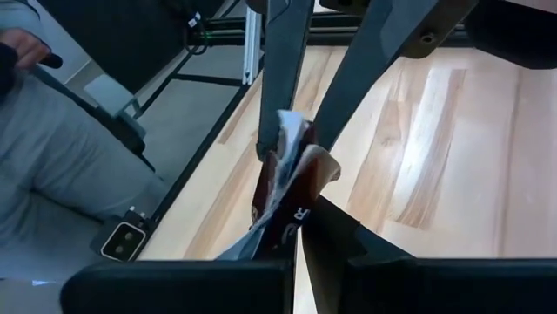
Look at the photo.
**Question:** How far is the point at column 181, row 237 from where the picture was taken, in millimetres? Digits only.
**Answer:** 362

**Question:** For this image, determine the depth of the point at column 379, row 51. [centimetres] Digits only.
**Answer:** 7

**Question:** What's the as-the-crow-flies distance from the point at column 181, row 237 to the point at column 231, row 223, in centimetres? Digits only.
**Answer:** 7

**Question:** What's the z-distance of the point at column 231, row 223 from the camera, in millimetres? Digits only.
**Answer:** 352

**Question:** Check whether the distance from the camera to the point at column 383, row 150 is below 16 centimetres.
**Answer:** no

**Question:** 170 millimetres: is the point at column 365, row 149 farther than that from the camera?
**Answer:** yes

